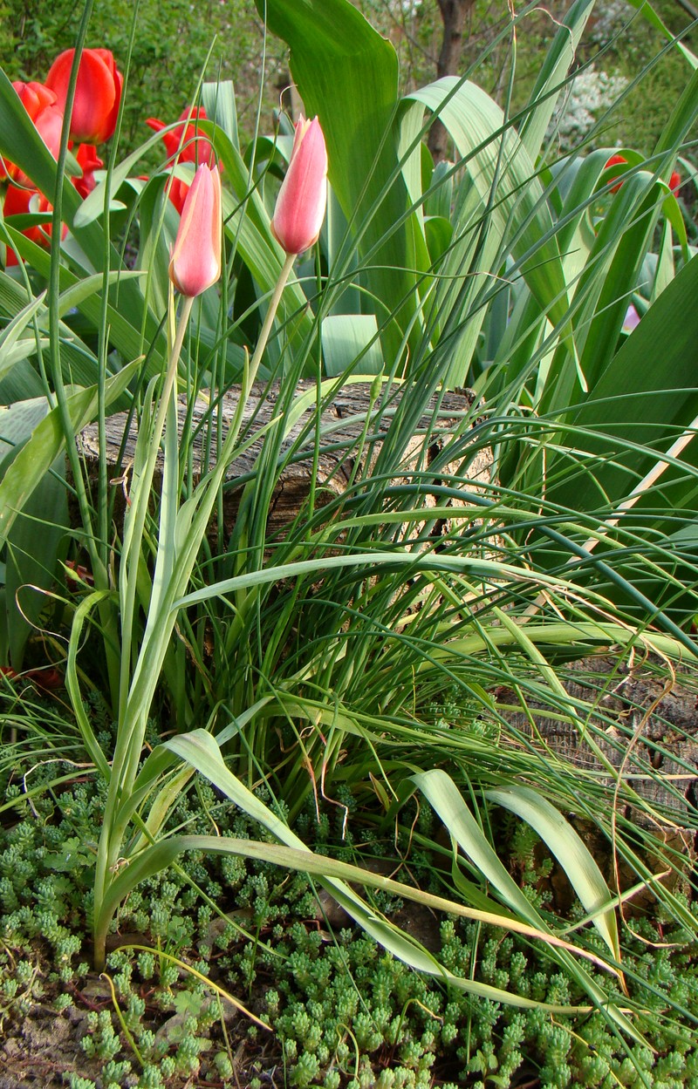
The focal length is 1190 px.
### Can you tell how much farther the camera is from the tulip leaf at [565, 856] than from the broad green leaf at [288, 857] (centimetres)? Answer in JSON.
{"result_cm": 6.2}

### Which sits further from the lens, the point at [228, 683] or the pink tulip bud at [302, 191]? Answer in JSON.
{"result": "point at [228, 683]"}

### For the log: distance between the point at [243, 682] and the point at [204, 932] (centimetres)? Answer in JSON.
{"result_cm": 10.9}

### What's the camera depth reading for the tulip stem at [140, 507] (centimetres)? Answer in JSON.
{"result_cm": 44.0}

### please estimate depth for the green plant stem at [160, 629]
(in centimetres) Answer in JSON.
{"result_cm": 41.7}

### The point at [204, 932]: less than 30 cm from camera? Answer in JSON.
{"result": false}

### At what distance from the camera does the point at [73, 846] appear (centimetres)? Answer in JSON.
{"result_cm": 50.8}

